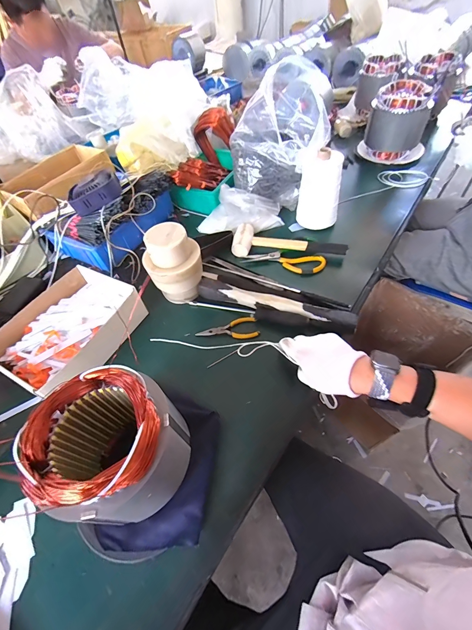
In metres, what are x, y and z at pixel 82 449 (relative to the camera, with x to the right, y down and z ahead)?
(-0.200, 0.174, 0.370)

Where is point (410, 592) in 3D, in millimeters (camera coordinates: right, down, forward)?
(162, 256, 263)

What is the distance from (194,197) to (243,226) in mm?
201

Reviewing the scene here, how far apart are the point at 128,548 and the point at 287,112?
940 millimetres

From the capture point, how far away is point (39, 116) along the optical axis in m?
1.087

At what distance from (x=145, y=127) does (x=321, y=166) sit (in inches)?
21.02

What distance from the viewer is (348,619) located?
0.933ft

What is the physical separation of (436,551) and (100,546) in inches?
18.18

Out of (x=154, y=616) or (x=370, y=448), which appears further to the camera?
(x=370, y=448)

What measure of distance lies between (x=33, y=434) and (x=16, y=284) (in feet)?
1.702

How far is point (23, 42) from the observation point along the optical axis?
1.579 meters

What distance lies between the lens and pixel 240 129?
28.07 inches

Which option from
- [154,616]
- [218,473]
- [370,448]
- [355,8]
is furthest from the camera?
[355,8]

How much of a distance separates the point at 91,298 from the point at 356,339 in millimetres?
1022

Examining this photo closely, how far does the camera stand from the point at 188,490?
38.9 cm

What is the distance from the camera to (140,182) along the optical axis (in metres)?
0.721

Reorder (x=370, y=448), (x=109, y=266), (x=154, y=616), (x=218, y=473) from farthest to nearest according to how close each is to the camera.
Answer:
1. (x=370, y=448)
2. (x=109, y=266)
3. (x=218, y=473)
4. (x=154, y=616)

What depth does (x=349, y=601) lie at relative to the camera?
37.2 cm

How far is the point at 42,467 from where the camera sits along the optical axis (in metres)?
0.296

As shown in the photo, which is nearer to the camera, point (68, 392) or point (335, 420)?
point (68, 392)

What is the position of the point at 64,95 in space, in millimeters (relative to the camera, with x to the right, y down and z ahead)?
(-687, -880, 1142)

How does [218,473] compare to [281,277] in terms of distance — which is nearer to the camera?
[218,473]

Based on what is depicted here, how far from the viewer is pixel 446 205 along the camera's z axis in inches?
40.70
